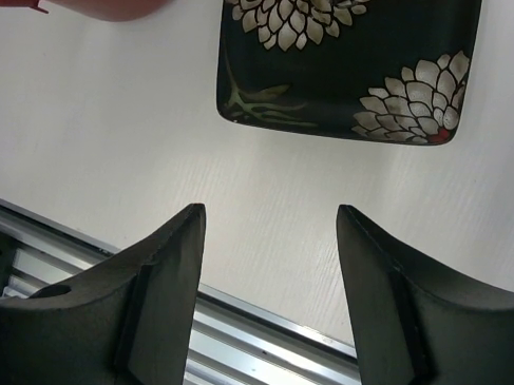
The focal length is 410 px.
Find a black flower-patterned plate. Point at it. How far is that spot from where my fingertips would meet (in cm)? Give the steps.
Where the fingertips would meet: pixel (269, 214), depth ~ 14.9 cm
Black flower-patterned plate: pixel (367, 66), depth ~ 33.0 cm
Ahead = object depth - fingertip depth = 33.0 - 14.9 = 18.1 cm
Right of the fingertips ~ 7.6 cm
Down from the fingertips ~ -9.4 cm
Total distance = sqrt(ahead**2 + right**2 + down**2) = sqrt(18.1**2 + 7.6**2 + (-9.4)**2) = 21.8 cm
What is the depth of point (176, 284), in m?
0.109
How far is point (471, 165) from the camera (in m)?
0.329
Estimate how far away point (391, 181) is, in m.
0.342
